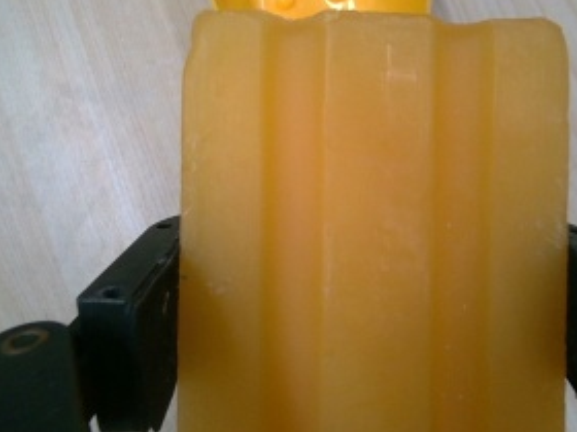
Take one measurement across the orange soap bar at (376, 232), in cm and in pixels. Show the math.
Real span ≈ 6.6 cm
Edge pixels: (180, 230), (567, 234)
Span in pixels = sqrt((567 - 180)^2 + (234 - 230)^2) = 387 px
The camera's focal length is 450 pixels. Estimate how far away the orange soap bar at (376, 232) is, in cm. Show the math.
Distance from the camera = focal length * real span / span in pixels = 450 * 6.6 / 387 = 7.7 cm
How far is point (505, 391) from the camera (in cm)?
7.4
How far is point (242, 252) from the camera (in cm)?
7.4
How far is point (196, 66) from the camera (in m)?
0.075
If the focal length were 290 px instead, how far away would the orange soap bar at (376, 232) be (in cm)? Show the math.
Distance from the camera = focal length * real span / span in pixels = 290 * 6.6 / 387 = 4.9 cm
